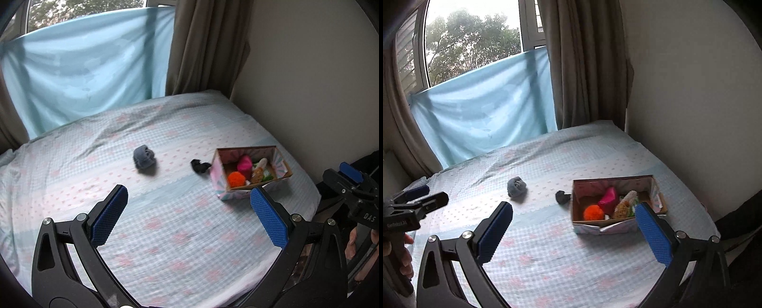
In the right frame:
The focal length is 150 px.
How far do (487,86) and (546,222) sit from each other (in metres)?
0.982

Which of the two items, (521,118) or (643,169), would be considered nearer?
(643,169)

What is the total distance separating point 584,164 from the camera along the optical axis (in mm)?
722

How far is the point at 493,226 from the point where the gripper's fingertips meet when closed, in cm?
7.4

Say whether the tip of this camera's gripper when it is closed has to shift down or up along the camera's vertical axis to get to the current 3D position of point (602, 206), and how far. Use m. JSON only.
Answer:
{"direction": "down", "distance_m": 0.121}

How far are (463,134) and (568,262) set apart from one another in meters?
1.162

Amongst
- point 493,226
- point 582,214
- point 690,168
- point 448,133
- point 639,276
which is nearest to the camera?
point 493,226

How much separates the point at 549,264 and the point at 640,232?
1.073 feet

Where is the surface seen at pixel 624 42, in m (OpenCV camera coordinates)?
(0.381, -0.857, 0.741)

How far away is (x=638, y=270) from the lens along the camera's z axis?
327 millimetres

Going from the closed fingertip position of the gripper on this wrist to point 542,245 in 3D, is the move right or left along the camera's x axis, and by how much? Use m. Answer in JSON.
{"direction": "left", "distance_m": 0.103}

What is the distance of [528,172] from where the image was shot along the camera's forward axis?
71.3 centimetres

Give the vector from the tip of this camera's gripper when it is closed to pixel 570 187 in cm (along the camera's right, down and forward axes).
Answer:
(-0.8, 8.1, 50.1)

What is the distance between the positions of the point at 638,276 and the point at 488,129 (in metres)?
1.270

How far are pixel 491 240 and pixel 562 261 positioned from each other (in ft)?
1.380

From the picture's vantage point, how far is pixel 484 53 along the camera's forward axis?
696 mm

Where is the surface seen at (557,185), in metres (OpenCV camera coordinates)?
(-0.066, 0.113, 0.641)

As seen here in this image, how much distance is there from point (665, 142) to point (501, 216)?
0.936 metres

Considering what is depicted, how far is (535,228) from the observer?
0.488 m

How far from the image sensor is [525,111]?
104.5 cm

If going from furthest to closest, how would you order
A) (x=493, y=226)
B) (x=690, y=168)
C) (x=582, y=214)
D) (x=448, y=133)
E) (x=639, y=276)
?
(x=448, y=133)
(x=690, y=168)
(x=582, y=214)
(x=639, y=276)
(x=493, y=226)

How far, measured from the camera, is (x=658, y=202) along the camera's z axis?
1.411ft

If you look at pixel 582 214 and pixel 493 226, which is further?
pixel 582 214

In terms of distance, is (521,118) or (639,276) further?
(521,118)

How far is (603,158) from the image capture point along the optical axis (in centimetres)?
74.2

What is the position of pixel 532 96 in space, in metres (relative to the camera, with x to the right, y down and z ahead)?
(-0.300, -0.489, 0.999)

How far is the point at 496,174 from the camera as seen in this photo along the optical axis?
71.4cm
